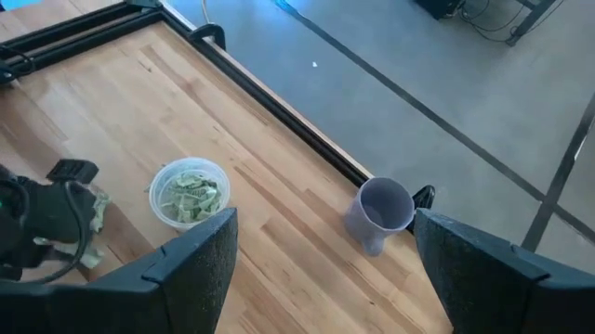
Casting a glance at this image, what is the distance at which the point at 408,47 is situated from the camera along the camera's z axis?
2.21m

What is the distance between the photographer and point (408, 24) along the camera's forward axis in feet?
7.71

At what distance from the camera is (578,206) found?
1745 millimetres

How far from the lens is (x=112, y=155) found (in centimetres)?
51.1

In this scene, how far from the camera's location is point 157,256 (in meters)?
0.07

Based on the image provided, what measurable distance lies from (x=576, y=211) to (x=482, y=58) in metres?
1.26

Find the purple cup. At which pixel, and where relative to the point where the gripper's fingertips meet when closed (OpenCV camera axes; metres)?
(381,213), offset (0.120, 0.058, 0.395)

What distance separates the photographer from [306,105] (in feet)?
5.77

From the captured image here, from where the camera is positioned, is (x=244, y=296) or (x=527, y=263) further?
(x=244, y=296)

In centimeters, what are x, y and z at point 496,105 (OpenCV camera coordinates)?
(133.8, -43.2, 207.0)

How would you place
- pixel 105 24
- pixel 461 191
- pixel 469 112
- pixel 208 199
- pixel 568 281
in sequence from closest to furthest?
pixel 568 281 → pixel 208 199 → pixel 105 24 → pixel 461 191 → pixel 469 112

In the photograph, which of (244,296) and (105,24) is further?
(105,24)

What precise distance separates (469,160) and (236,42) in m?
1.60

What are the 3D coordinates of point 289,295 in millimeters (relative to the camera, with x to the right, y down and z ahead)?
(-20, 193, 456)

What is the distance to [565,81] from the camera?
92.47 inches

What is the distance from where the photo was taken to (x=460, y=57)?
7.437 ft

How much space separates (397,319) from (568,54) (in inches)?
125.52

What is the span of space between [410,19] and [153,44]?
7.489 feet
